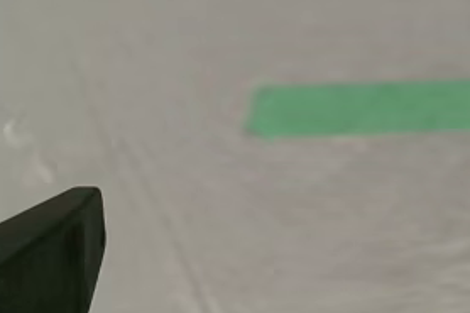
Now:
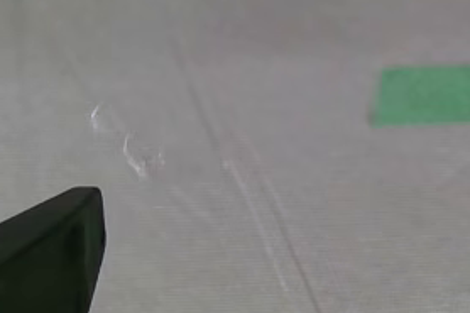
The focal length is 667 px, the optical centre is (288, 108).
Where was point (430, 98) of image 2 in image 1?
[298, 114]
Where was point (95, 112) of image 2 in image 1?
[7, 125]
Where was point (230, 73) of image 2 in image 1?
[123, 92]
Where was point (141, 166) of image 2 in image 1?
[47, 171]
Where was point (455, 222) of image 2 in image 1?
[318, 221]
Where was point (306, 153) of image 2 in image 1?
[189, 161]
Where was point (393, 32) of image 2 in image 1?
[265, 55]
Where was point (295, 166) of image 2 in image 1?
[179, 172]
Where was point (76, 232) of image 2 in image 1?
on the gripper
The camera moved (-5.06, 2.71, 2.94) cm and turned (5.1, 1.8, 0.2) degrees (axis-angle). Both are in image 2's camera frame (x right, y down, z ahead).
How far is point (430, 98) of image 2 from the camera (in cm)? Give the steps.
Same point in image 1: (298, 114)
Lens distortion: small
With the camera's turn undone = (298, 114) rotated by (-5.1, -1.8, -0.2) degrees = (277, 174)
Parallax in x = 277 − 430 = -153 px
Pixels from centre = 277 − 288 = -11 px
Depth = (focal length × move right − pixels from centre × move ahead) / parallax = (667 × (-5.06) − (-11) × 2.94) / (-153) = (-3375.02 − (-32.34)) / (-153) = -3342.68 / (-153) = 21.8 cm
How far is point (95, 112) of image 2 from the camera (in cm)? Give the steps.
Same point in image 1: (7, 125)
Lens distortion: small
With the camera's turn undone = (7, 125) rotated by (-5.1, -1.8, -0.2) degrees = (-20, 186)
Parallax in x = -20 − 95 = -115 px
Pixels from centre = -20 − 288 = -308 px
Depth = (focal length × move right − pixels from centre × move ahead) / parallax = (667 × (-5.06) − (-308) × 2.94) / (-115) = (-3375.02 − (-905.52)) / (-115) = -2469.5 / (-115) = 21.5 cm
